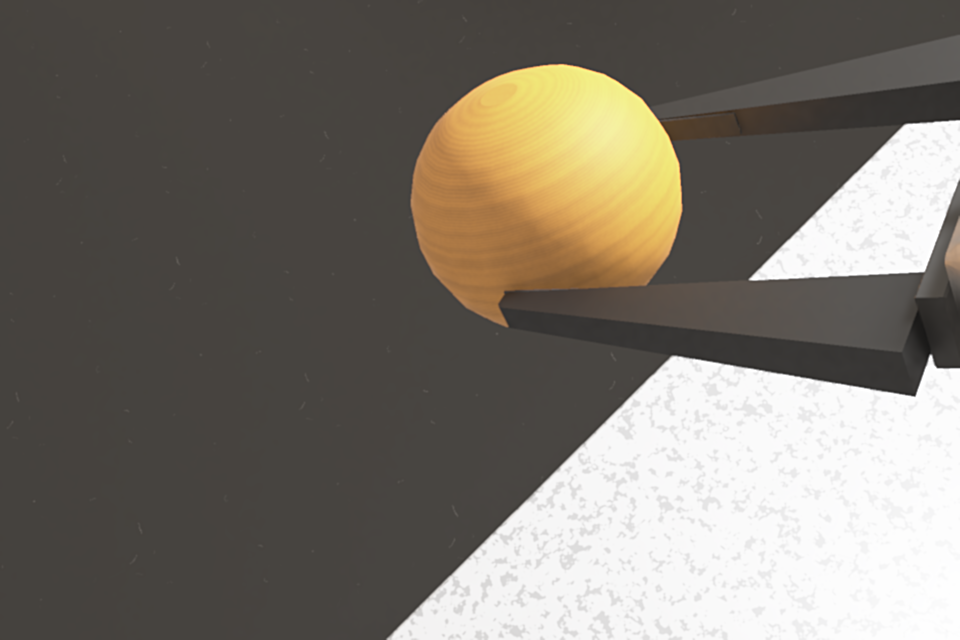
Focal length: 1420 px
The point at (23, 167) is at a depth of 2118 mm.
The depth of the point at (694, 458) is 717 mm.
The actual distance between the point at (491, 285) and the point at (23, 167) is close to 1921 mm.
